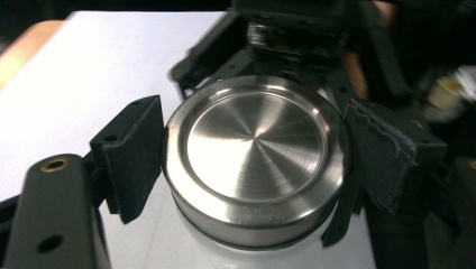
The steel lid measures 2.5 inches across.
